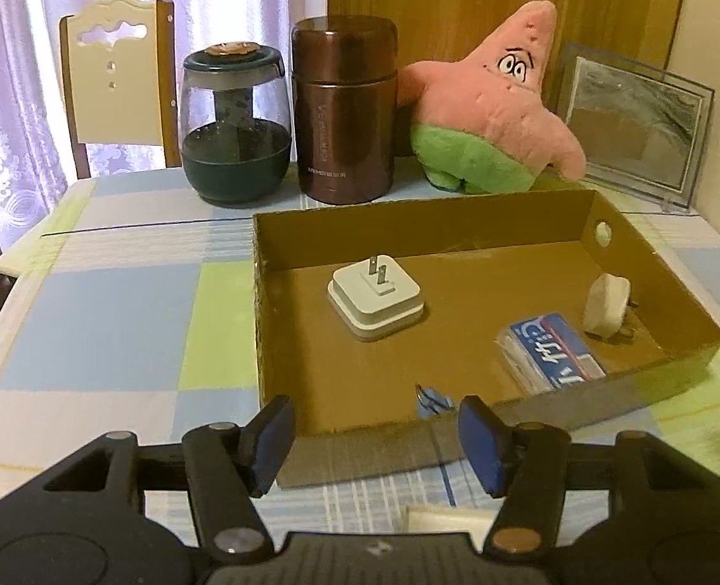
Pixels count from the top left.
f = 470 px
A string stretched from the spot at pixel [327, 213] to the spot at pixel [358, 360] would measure 5.0 in.
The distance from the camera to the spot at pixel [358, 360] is 13.7 in.
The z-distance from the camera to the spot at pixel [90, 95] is 40.2 in.
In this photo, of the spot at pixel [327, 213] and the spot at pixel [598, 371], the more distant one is the spot at pixel [327, 213].
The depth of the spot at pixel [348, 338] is 14.4 in.
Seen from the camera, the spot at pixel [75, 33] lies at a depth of 36.3 in.
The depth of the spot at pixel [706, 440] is 11.2 in.
